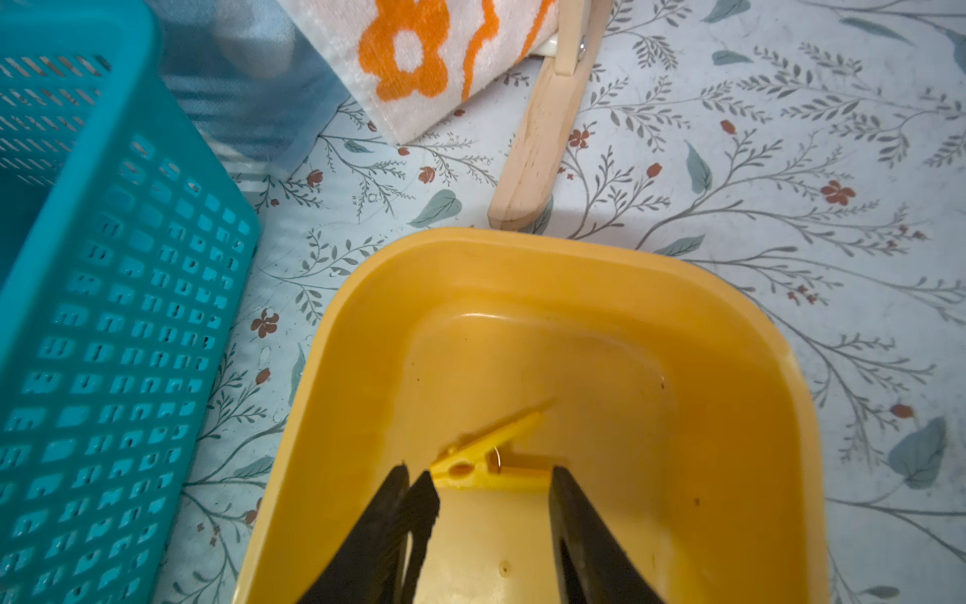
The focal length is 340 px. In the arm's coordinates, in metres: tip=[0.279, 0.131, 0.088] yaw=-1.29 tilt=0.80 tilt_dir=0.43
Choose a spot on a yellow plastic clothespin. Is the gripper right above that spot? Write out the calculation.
Yellow plastic clothespin: at (471, 466)
Where the gripper would land: (502, 460)
Offset right in the picture ≈ -0.015 m
Offset up in the picture ≈ -0.003 m
Picture right, in the arm's axes = (cos(yaw), sin(yaw)) = (cos(-1.29), sin(-1.29)) = (0.277, -0.961)
Picture up, in the arm's axes = (-sin(yaw), cos(yaw)) = (0.961, 0.277)
Move = offset right * picture right + offset up * picture up = -0.015 * (0.277, -0.961) + (-0.003) * (0.961, 0.277) = (-0.007, 0.014) m
Goal = tip + move = (0.279, 0.131) + (-0.007, 0.014) = (0.272, 0.145) m
Length of the move = sqrt((-0.007)^2 + 0.014^2) = 0.016 m
Lined up (within 0.02 m)? 0.016 < 0.02, so yes
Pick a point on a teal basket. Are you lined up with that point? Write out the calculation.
Teal basket: at (129, 225)
Where the gripper would land: (502, 460)
Offset right in the picture ≈ -0.136 m
Offset up in the picture ≈ 0.081 m
Picture right, in the arm's axes = (cos(yaw), sin(yaw)) = (cos(-1.29), sin(-1.29)) = (0.277, -0.961)
Picture up, in the arm's axes = (-sin(yaw), cos(yaw)) = (0.961, 0.277)
Move = offset right * picture right + offset up * picture up = -0.136 * (0.277, -0.961) + 0.081 * (0.961, 0.277) = (0.040, 0.153) m
Goal = tip + move = (0.279, 0.131) + (0.040, 0.153) = (0.319, 0.284) m
Length of the move = sqrt(0.040^2 + 0.153^2) = 0.158 m
Lined up (within 0.02 m)? 0.158 >= 0.02, so no
